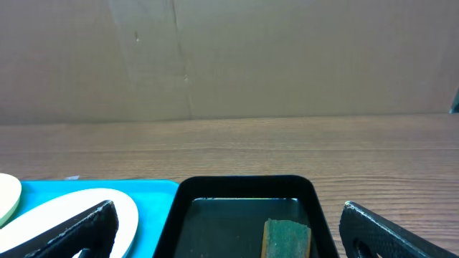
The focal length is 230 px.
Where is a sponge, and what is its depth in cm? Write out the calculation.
Pixel: (285, 233)
Opposite edges: (263, 238), (310, 240)
Size in the image = √((310 - 263)² + (240 - 238)²) = 47 px
Actual size ≈ 5.2 cm
Depth = focal length · actual size / size in the image = 230 · 5.2 / 47 = 25.4 cm
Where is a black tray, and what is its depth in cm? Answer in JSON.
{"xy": [224, 205], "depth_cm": 34.6}
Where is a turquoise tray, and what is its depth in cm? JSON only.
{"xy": [152, 193], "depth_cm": 38.2}
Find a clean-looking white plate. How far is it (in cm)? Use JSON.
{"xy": [56, 211], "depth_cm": 33.9}
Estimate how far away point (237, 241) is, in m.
0.289
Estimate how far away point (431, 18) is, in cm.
49.8
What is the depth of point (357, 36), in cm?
52.5
